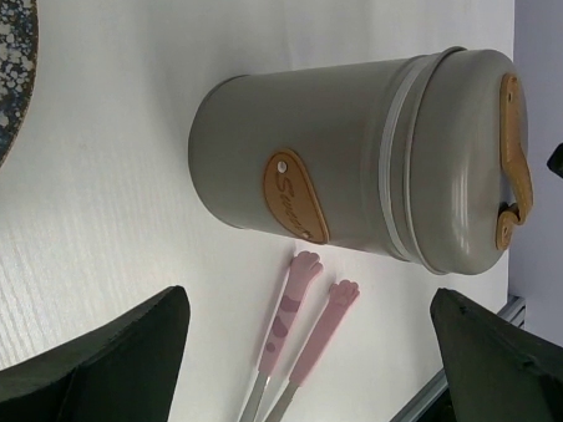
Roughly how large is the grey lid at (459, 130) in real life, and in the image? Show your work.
Real size ≈ 9.7 cm
Endpoints: (451, 271), (464, 51)
Size in the image = √((464 - 451)² + (271 - 51)²) = 220 px
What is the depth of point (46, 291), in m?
0.25
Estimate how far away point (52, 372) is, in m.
0.08
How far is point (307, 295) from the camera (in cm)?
40.3
